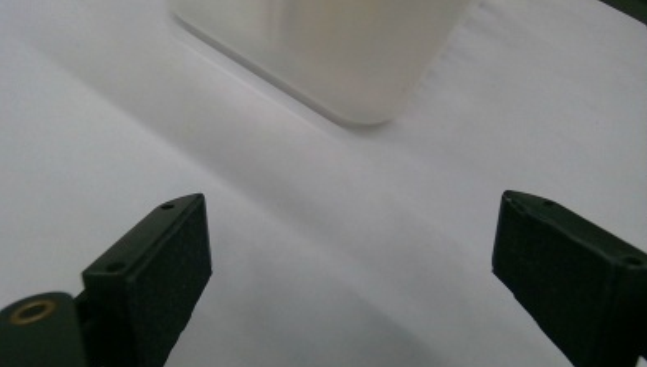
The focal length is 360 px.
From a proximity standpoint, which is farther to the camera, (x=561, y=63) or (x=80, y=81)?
(x=561, y=63)

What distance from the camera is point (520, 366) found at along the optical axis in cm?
13.0

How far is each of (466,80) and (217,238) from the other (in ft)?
0.575

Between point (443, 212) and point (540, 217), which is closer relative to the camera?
point (540, 217)

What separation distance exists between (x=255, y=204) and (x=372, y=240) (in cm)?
4.8

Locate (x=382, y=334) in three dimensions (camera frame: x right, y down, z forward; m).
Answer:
(0.020, 0.052, 0.124)

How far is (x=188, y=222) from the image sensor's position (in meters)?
0.081

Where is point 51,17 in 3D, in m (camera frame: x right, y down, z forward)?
(-0.126, -0.077, 0.164)

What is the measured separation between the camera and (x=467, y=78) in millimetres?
220

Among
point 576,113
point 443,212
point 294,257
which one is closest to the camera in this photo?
point 294,257

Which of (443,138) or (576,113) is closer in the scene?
(443,138)

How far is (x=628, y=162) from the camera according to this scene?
0.703ft

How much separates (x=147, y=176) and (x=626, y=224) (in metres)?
0.229

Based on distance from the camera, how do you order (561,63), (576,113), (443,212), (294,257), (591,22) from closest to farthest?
(294,257)
(443,212)
(576,113)
(561,63)
(591,22)

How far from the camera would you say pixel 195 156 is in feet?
0.470

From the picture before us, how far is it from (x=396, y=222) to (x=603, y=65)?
0.244 m

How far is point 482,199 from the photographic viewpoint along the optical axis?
0.170 metres

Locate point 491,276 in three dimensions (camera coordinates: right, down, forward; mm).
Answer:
(69, 39, 148)

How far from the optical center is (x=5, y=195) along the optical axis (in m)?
0.117

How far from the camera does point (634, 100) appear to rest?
256 millimetres

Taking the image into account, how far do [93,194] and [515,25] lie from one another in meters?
0.299

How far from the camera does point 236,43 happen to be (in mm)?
164

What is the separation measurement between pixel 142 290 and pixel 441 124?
167 millimetres
